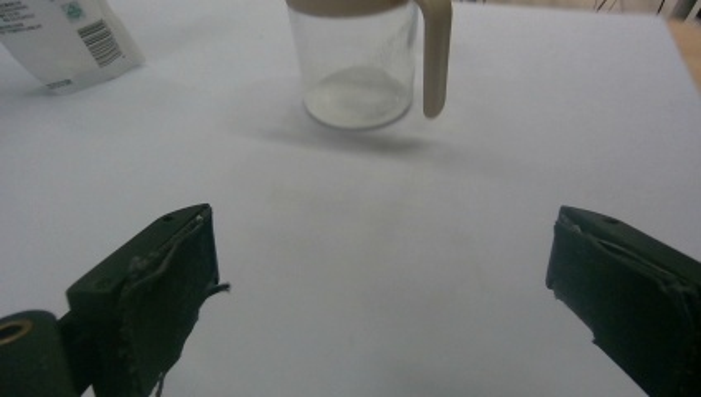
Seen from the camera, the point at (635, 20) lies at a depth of 32.9 cm.
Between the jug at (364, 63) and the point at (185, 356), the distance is 17.8 cm.
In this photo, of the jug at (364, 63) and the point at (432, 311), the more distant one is the jug at (364, 63).
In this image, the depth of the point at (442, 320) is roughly 15.5 cm.
